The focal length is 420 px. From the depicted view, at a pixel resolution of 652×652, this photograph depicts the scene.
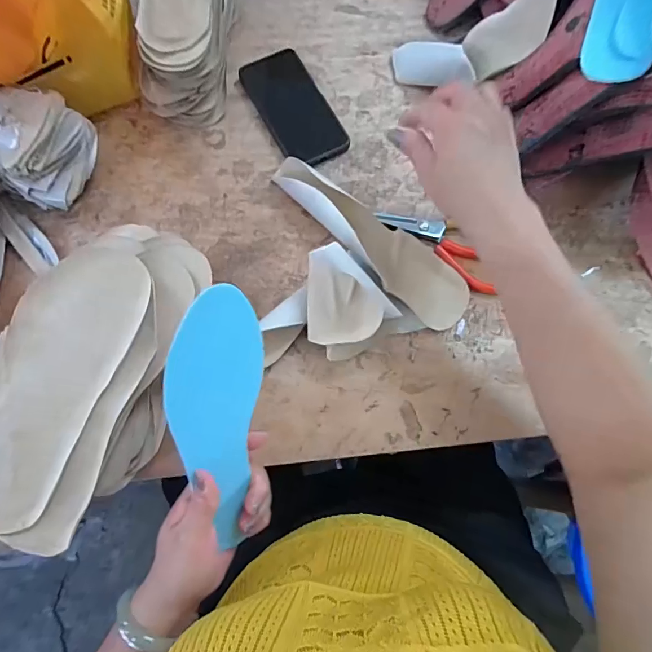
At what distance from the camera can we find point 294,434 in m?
0.402

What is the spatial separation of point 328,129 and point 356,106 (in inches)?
2.40

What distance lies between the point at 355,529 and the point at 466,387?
0.180 meters

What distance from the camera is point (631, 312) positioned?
0.473 metres

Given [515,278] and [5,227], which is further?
[5,227]

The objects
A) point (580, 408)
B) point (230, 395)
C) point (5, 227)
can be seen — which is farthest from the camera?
point (5, 227)

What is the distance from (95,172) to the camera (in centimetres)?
50.0

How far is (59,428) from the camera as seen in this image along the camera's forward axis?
31.6 centimetres

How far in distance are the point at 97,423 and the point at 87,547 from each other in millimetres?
894

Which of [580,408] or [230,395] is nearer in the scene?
[230,395]

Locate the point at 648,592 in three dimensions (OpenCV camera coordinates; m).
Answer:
(0.200, 0.168, 0.256)

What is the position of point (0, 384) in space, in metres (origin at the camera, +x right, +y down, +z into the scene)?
(-0.262, 0.049, 0.313)

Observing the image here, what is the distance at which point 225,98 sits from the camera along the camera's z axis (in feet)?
1.797

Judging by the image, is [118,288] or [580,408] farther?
[118,288]

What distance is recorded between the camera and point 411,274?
0.475 meters

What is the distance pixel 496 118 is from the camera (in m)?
0.368

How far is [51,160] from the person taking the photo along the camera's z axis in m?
0.437

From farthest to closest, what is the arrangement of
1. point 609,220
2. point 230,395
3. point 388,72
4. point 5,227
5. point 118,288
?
point 388,72 → point 609,220 → point 5,227 → point 118,288 → point 230,395

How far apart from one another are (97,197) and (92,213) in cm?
2.2

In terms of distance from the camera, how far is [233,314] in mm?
279

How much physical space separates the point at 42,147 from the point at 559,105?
1.669 ft

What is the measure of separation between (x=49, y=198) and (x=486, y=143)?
1.425 ft

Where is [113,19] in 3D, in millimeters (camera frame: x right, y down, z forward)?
(-233, -326, 474)
